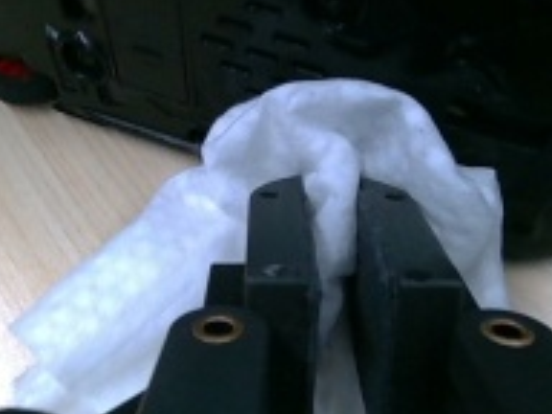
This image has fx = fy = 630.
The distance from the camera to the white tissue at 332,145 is 0.086 meters.
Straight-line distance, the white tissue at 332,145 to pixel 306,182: 0.006 meters.
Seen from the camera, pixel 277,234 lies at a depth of 0.077 meters.
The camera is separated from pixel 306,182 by 0.087 meters.
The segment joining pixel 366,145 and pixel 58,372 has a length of 0.052 meters.
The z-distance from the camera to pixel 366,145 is 0.088 meters.
